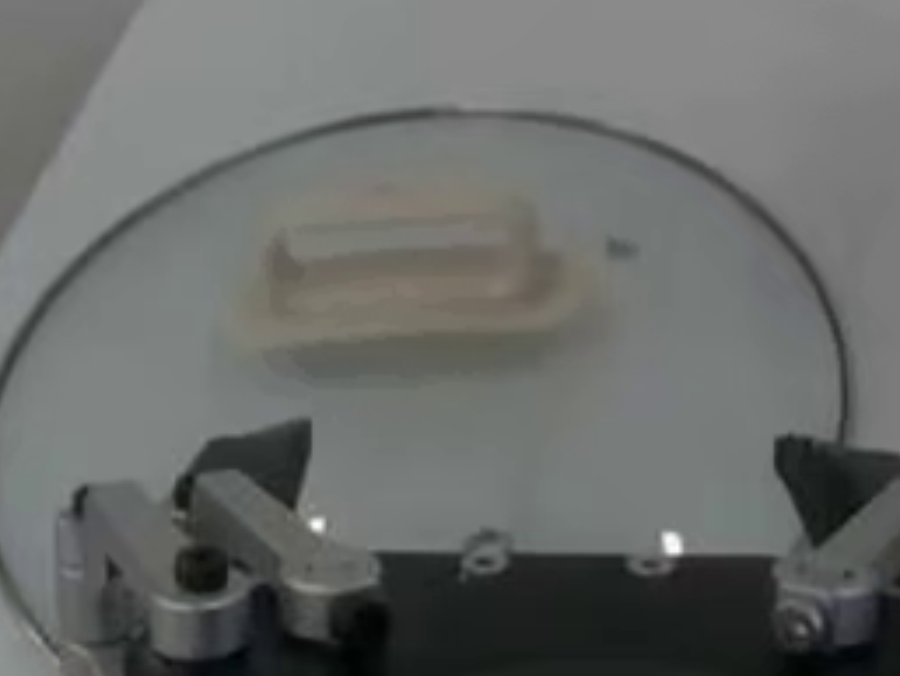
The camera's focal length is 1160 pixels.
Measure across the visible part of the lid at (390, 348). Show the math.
True span ≈ 28.5 cm
Endpoints: (1, 380), (831, 312)
Span in the image = sqrt((831 - 1)^2 + (380 - 312)^2) = 833 px
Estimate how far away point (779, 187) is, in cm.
45.0
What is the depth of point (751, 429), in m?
0.349
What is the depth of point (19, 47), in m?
0.689
